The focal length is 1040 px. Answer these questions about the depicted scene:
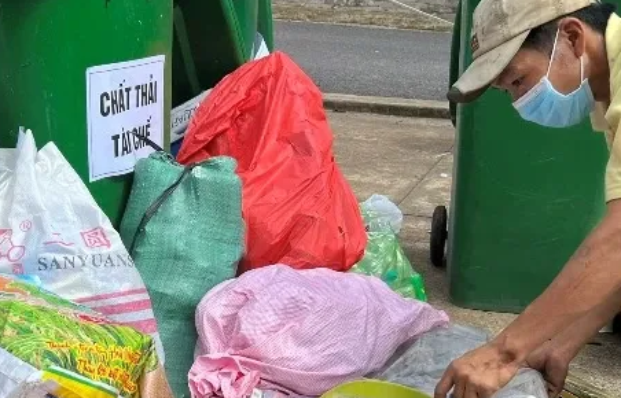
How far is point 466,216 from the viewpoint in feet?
11.9

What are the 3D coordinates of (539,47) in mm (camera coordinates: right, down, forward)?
(458, -303, 2072)

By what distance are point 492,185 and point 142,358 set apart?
5.84 ft

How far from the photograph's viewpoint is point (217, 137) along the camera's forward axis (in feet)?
10.7

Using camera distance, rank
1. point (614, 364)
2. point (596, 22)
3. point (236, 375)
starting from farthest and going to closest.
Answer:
1. point (614, 364)
2. point (236, 375)
3. point (596, 22)

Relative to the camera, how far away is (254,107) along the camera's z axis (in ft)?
10.8

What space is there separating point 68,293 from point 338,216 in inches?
39.5

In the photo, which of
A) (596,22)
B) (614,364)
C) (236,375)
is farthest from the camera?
(614,364)

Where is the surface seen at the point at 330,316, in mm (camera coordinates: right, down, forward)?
(52, 304, 2672)

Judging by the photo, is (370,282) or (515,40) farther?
(370,282)

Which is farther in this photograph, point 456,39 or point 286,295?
point 456,39

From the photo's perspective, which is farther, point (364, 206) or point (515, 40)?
point (364, 206)

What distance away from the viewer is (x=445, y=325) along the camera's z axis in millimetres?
2906

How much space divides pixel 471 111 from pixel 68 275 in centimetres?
167

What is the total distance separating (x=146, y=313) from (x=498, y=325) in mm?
1478

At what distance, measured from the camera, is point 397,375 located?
105 inches

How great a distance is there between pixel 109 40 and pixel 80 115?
0.23 metres

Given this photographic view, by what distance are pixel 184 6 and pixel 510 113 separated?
1.17 meters

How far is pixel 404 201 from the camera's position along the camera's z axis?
16.5 ft

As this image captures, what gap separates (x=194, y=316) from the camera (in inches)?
109

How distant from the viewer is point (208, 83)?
149 inches

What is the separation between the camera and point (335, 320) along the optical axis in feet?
8.77

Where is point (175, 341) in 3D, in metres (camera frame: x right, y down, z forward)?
(-0.36, 0.38, 2.74)
